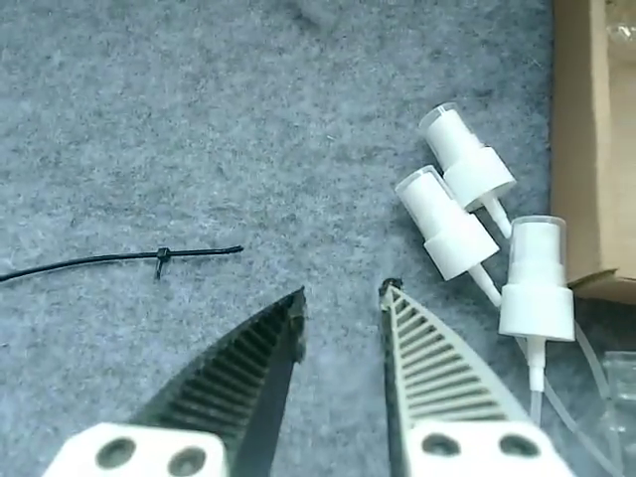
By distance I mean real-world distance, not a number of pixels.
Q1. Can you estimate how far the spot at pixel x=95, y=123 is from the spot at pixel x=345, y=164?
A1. About 121 millimeters, straight-line.

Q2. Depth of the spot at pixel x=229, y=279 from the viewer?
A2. It's roughly 187 millimeters from the lens.

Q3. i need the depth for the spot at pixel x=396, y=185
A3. I'd estimate 190 millimeters.

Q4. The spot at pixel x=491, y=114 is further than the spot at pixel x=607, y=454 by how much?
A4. Roughly 39 millimeters.

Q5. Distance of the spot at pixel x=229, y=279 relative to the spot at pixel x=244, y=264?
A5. The distance is about 9 millimeters.

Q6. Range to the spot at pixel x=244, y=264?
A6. That's 188 millimeters.

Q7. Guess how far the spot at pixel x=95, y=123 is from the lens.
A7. The camera is 215 millimeters from the spot at pixel x=95, y=123.

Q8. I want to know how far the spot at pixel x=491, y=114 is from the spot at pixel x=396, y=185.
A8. I'd say 52 millimeters.

